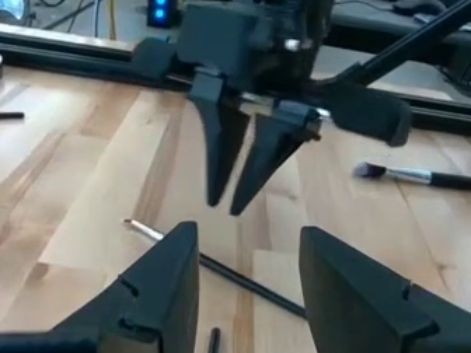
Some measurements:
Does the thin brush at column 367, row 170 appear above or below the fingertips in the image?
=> Above
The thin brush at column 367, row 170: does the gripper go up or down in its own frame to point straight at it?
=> Down
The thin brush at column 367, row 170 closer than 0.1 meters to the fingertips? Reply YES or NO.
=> NO
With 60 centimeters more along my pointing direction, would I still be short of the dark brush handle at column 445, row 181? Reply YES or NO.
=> NO
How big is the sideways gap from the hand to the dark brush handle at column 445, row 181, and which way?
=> Right by 0.208 meters
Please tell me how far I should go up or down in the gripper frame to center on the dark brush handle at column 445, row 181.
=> Down by 0.105 meters
